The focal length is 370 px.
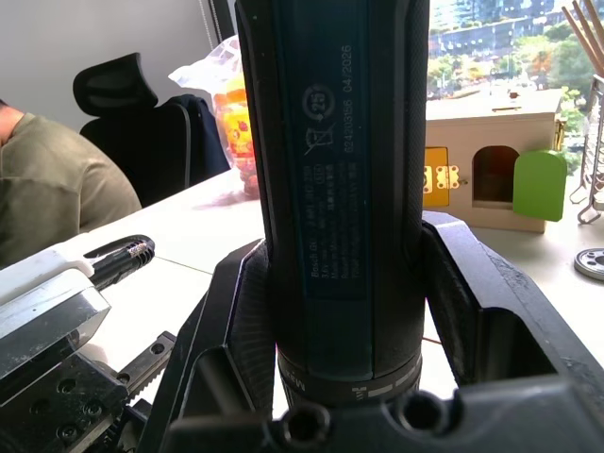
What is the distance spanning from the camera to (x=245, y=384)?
2.54 inches

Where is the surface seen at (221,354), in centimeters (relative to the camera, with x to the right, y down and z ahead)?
(-1.3, 2.2, 6.1)

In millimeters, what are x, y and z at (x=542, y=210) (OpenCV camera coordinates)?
(239, -12, 363)

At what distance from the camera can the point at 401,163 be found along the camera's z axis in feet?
0.218

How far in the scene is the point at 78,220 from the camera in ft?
2.742

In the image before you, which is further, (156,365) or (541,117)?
(541,117)

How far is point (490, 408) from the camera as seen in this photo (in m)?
0.046

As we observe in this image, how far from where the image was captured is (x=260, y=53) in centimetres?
6.3

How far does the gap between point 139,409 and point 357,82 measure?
5.76 inches

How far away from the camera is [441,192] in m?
0.425

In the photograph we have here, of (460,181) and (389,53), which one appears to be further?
(460,181)

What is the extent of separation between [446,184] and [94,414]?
39.0 cm

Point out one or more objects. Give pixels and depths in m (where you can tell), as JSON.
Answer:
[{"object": "dark chair", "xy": [142, 122]}, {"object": "sleeve", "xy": [58, 199], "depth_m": 0.811}]

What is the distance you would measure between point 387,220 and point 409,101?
0.021 m

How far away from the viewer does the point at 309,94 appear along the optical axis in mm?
62

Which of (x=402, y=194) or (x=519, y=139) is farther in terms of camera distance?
(x=519, y=139)

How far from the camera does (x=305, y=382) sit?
8.6cm

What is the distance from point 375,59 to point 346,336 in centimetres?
5.3
